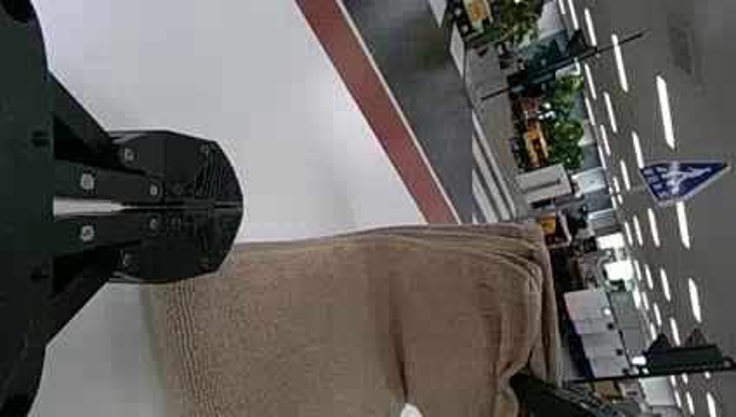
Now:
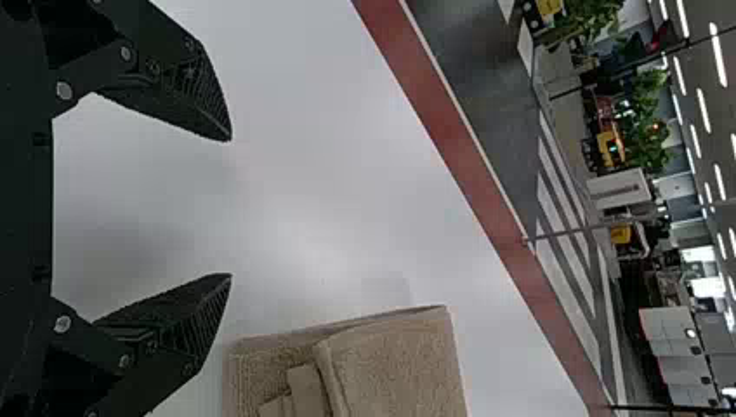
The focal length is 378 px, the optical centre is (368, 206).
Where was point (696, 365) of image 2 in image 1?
[612, 339]
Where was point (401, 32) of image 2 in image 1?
[338, 28]
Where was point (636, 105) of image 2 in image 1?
[555, 107]
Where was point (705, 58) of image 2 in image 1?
[610, 65]
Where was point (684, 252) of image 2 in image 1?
[599, 240]
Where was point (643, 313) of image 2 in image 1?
[567, 297]
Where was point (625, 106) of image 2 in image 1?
[547, 108]
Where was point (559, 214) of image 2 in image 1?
[492, 207]
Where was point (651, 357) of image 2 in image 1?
[576, 335]
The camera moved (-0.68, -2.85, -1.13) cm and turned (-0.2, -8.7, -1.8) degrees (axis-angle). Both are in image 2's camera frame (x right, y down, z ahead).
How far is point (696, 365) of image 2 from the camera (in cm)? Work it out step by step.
In image 1: (612, 339)
Lens distortion: small
With the camera's turn undone = (612, 339) rotated by (0.2, 8.7, 1.8) degrees = (697, 363)
Parallax in y = 363 - 365 = -2 px, too small to triangulate
Estimated depth ≈ 601.0 cm
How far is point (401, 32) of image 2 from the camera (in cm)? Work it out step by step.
In image 1: (338, 28)
Lens distortion: small
With the camera's turn undone = (338, 28) rotated by (0.2, 8.7, 1.8) degrees = (401, 26)
Parallax in y = 26 - 32 = -6 px, too small to triangulate
Estimated depth ≈ 255.6 cm
